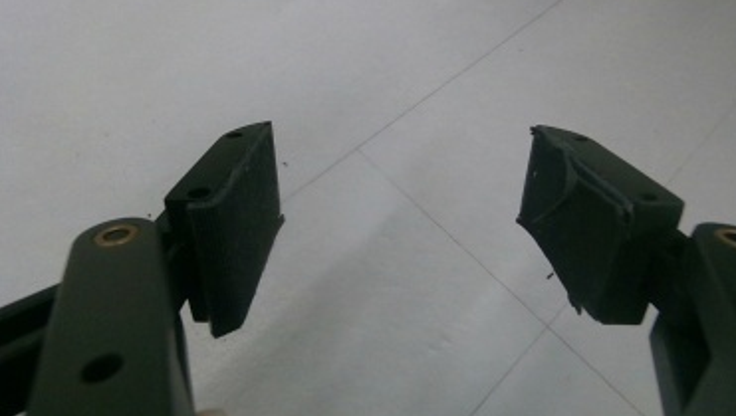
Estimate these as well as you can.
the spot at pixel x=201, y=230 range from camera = 3.0 inches
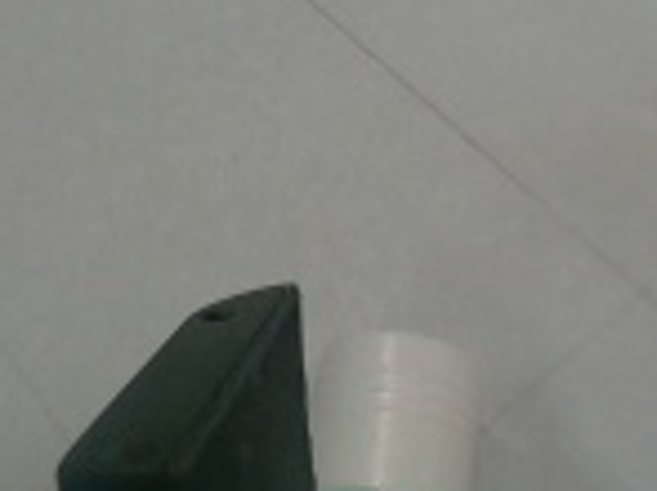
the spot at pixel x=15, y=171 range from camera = 8.2 inches
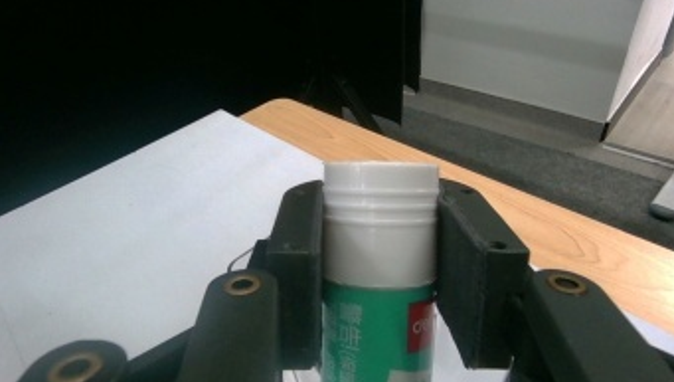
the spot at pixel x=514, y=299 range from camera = 2.9 inches
